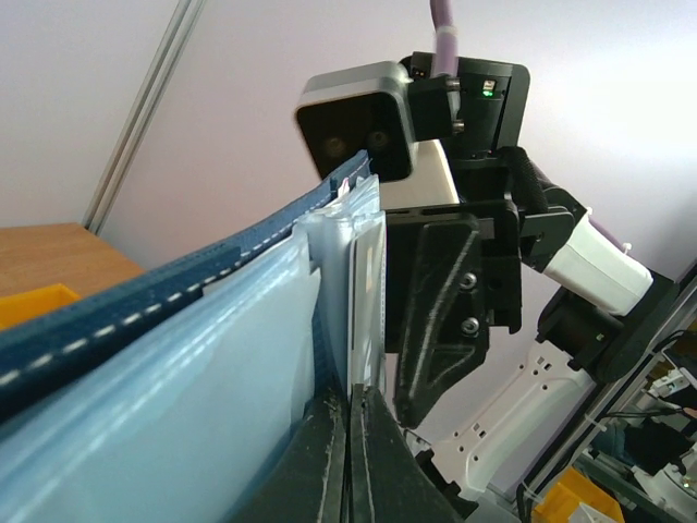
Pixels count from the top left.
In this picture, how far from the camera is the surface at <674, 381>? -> About 27 in.
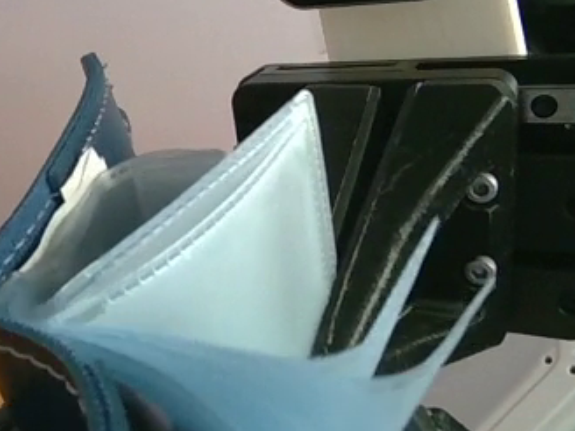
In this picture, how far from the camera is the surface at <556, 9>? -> About 10 in.
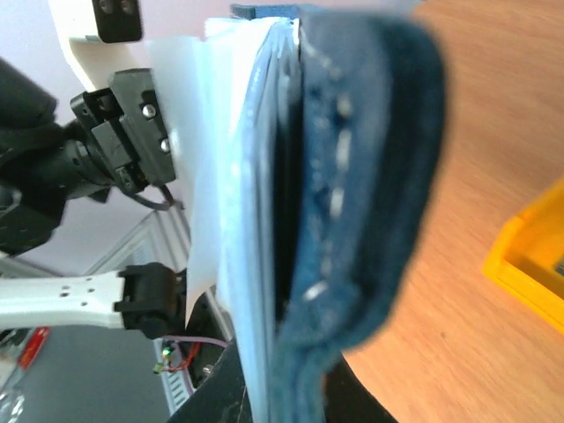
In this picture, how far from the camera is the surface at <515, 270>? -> About 13 in.
